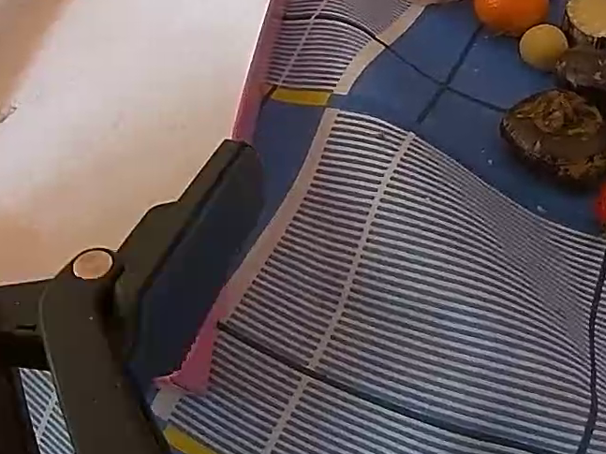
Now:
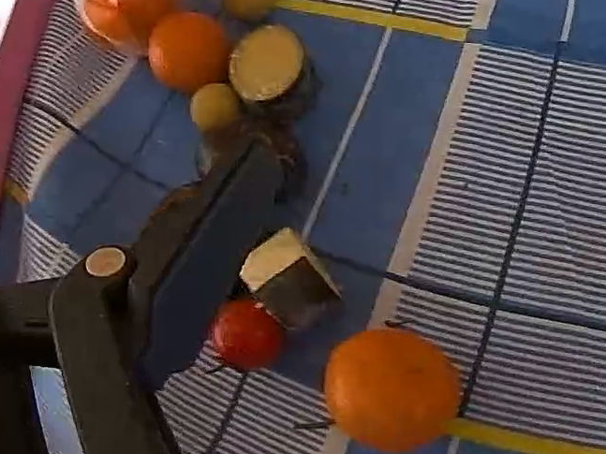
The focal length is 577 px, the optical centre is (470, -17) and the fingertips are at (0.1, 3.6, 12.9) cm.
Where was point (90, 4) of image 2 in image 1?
out of view
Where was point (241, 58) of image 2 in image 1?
[576, 7]
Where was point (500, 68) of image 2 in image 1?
out of view
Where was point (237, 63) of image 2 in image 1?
[574, 10]
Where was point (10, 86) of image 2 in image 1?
out of view
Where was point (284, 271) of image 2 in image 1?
out of view
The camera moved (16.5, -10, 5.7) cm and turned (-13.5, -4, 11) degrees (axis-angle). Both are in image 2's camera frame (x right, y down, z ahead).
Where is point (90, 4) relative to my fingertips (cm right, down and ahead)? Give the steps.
Same point in image 1: out of view, so can't triangulate
Depth ~ 21.8 cm
Right of the camera ~ -17.0 cm
Down from the camera ~ 0.9 cm
From the fingertips = (right, down, depth) - fingertips = (-17.0, 0.9, 21.8) - (0.1, 3.6, 12.9) = (-17.1, -2.7, 8.9) cm
Between the fingers? no
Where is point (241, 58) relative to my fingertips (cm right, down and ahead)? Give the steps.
Same point in image 1: (576, 7)
Lens distortion: noticeable, but triangulation still works here
Corrected for the turn = (576, 7) rotated by (13.5, 4, -11) degrees = (610, -156)
Shift in x = 610 - 241 = 369 px
Pixels from centre = 610 - 470 = 140 px
Depth = (focal length * move right - pixels from centre * move ahead) / shift = (577 * 16.5 - 140 * 5.7) / 369 = (9520.5 - 798) / 369 = 8722.5 / 369 = 23.6 cm
Right of the camera ~ -10.0 cm
Down from the camera ~ 3.3 cm
From the fingertips = (right, down, depth) - fingertips = (-10.0, 3.3, 23.6) - (0.1, 3.6, 12.9) = (-10.1, -0.3, 10.7) cm
Between the fingers? no
